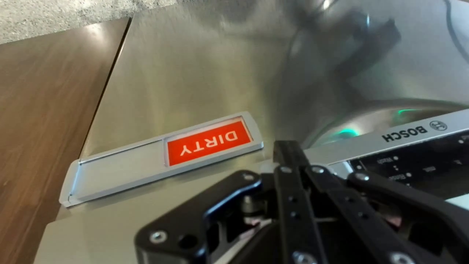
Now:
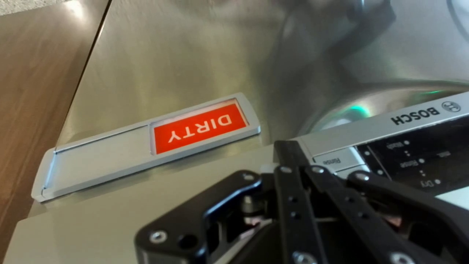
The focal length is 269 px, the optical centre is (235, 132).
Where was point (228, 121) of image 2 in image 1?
[234, 137]
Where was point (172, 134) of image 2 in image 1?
[184, 148]
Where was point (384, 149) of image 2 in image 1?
[374, 163]
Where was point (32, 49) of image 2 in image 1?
[58, 69]
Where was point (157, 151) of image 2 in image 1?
[170, 164]
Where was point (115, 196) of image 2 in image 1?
[133, 203]
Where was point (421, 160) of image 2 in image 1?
[408, 174]
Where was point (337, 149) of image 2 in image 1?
[332, 163]
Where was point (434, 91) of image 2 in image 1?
[424, 110]
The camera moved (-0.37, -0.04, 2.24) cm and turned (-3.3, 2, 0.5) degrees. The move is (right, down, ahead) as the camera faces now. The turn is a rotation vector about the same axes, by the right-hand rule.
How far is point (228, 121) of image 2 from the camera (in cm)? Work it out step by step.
Match in image 1: (234, 137)
Lens distortion: small
Without the rotation = (234, 137) rotated by (3.3, -2, -0.5) degrees = (225, 122)
Parallax in x = 225 - 228 = -3 px, too small to triangulate
Depth ≈ 22.1 cm
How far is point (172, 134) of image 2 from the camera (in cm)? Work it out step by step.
Match in image 1: (184, 148)
Lens distortion: small
Without the rotation = (184, 148) rotated by (3.3, -2, -0.5) degrees = (174, 133)
Parallax in x = 174 - 172 = 2 px, too small to triangulate
Depth ≈ 22.0 cm
